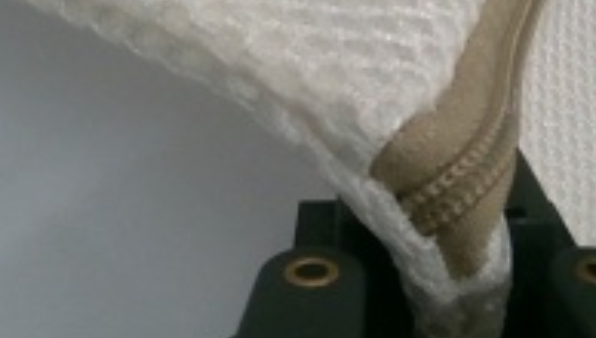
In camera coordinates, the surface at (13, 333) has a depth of 10 centimeters.
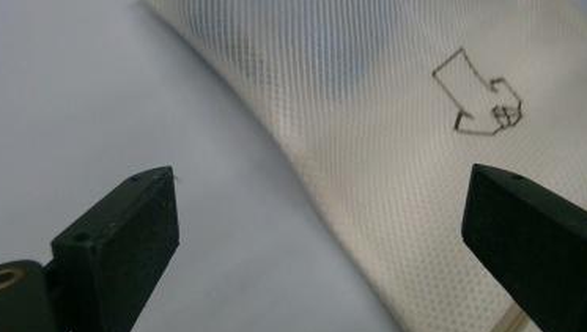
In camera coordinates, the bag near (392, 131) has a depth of 20 centimeters.
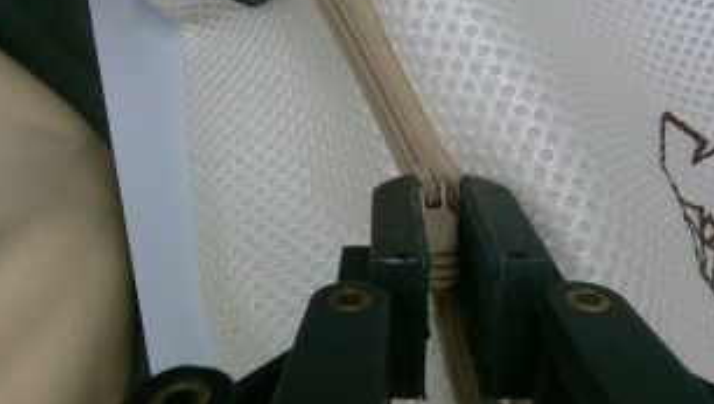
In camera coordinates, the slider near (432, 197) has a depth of 10 centimeters.
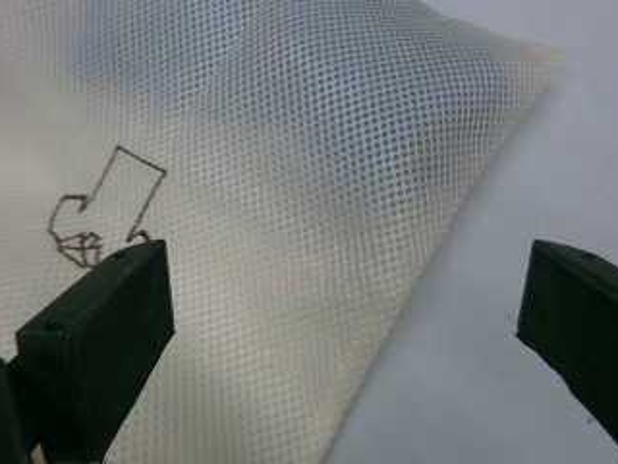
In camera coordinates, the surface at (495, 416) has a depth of 18 centimeters.
